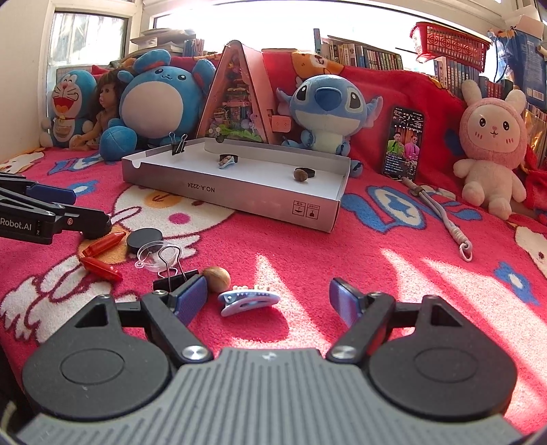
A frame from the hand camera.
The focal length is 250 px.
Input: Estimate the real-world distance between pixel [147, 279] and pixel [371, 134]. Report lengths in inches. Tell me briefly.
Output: Pixel [147, 279] and pixel [371, 134] sit about 19.9 in from each other.
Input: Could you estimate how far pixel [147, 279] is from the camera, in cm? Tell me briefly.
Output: The camera is separated from pixel [147, 279] by 16.8 cm.
